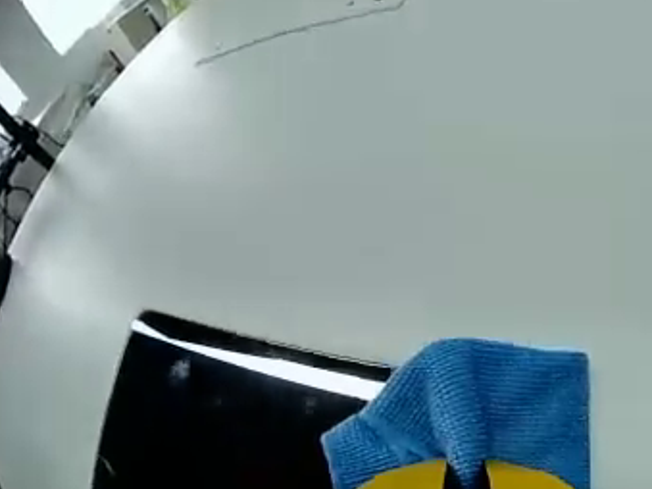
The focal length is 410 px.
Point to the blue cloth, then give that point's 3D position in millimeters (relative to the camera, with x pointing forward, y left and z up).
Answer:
(479,411), at (97, -40, -45)

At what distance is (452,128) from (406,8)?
0.625 ft

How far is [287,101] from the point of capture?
0.996ft

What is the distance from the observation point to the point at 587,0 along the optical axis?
23.5cm

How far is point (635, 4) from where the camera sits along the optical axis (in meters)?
0.214

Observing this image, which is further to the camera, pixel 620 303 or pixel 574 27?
pixel 574 27

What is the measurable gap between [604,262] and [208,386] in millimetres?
191

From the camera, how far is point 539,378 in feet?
0.329

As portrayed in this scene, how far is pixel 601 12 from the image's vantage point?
0.221 m

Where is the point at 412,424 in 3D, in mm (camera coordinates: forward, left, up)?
(107, -23, -52)

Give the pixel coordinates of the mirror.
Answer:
(222, 439)

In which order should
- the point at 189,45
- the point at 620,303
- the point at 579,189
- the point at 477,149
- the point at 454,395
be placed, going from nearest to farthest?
1. the point at 454,395
2. the point at 620,303
3. the point at 579,189
4. the point at 477,149
5. the point at 189,45

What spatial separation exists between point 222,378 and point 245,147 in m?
0.171

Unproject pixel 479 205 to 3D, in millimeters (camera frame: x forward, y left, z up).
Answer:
(175, -70, 19)

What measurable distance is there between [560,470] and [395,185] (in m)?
0.153

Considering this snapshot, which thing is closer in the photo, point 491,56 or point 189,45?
point 491,56

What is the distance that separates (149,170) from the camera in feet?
1.193

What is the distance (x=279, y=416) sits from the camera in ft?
0.531

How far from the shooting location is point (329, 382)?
0.159m
